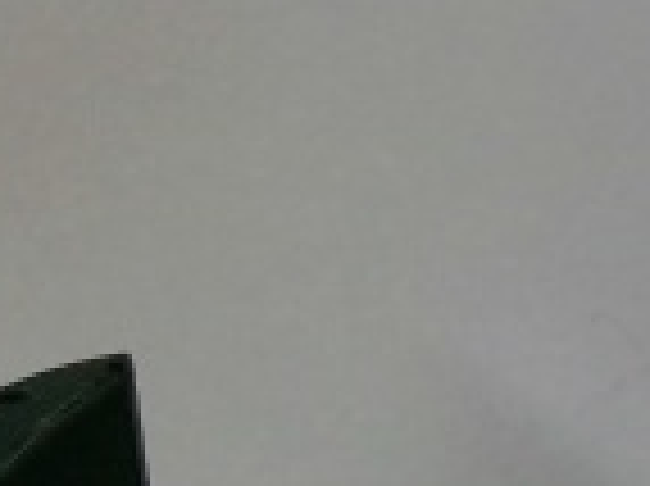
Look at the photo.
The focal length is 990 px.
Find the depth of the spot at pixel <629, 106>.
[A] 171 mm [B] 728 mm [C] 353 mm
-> [A]
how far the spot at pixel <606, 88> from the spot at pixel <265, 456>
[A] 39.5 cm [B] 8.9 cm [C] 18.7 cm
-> [B]
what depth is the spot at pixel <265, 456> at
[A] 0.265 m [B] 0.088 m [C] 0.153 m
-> [C]
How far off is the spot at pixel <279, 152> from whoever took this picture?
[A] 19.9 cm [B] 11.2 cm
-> [A]
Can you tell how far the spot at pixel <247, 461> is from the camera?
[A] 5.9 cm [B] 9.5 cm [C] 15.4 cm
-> [C]
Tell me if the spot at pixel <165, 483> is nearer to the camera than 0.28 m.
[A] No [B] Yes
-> [B]
